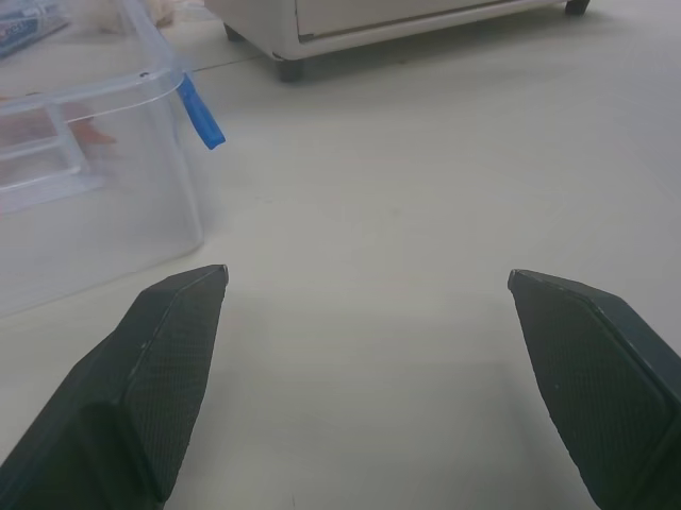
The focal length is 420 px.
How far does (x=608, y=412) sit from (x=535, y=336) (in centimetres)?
2.3

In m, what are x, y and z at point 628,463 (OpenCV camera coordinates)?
(0.042, 0.031, 0.061)

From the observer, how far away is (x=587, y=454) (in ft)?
0.228

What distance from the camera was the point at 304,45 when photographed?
0.237 meters

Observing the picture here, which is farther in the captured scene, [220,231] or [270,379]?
[220,231]

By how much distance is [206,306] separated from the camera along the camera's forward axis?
0.087 meters

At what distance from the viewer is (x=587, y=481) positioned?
69 mm

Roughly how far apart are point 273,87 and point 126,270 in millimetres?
176

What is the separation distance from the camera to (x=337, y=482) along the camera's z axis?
0.093 m

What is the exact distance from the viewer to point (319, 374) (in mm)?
112

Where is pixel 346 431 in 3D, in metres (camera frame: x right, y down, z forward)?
(0.001, 0.042, 0.101)

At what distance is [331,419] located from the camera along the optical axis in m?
0.103

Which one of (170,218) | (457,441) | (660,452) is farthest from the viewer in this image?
(170,218)

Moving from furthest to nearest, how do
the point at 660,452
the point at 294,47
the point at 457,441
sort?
the point at 294,47 → the point at 457,441 → the point at 660,452

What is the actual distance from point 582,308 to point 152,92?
11.6cm

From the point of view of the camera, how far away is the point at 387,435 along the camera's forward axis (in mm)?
99

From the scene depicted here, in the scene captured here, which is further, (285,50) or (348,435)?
(285,50)

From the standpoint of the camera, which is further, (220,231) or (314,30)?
(314,30)

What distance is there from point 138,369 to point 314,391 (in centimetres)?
5.7

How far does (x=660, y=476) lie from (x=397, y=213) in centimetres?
12.3

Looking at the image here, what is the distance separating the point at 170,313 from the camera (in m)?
0.069

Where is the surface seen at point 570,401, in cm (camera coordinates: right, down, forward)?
(4.1, 2.6, 7.4)
